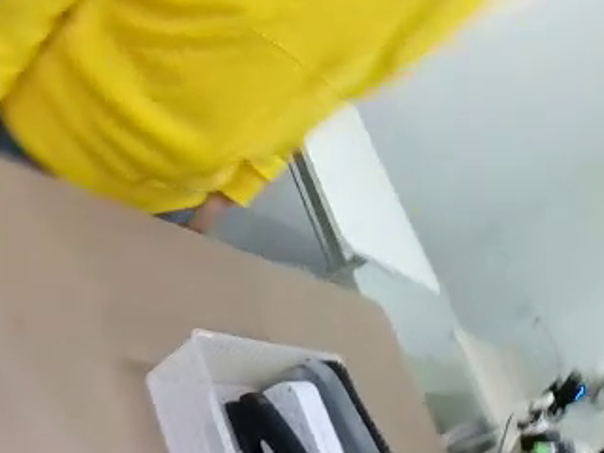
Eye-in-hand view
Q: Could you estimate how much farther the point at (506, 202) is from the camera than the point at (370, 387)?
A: I'd say 9 feet.
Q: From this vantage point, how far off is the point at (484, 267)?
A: 13 feet from the camera.
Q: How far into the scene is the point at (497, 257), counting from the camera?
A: 13 feet or so.
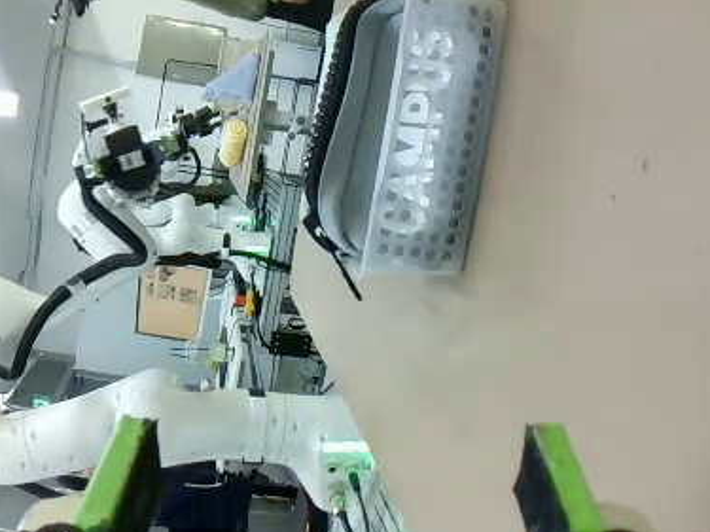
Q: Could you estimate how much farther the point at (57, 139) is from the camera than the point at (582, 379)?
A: I'd say 17 feet.
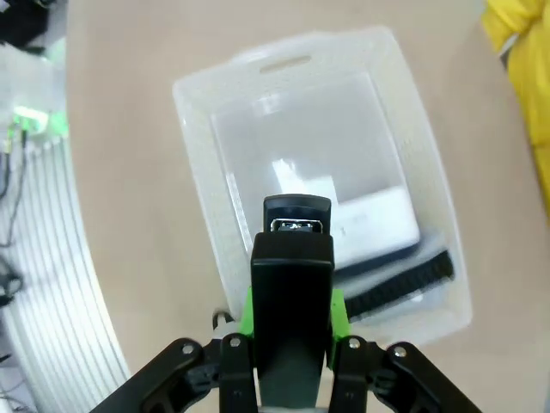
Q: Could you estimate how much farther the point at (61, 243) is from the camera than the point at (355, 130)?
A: I'd say 3 feet.
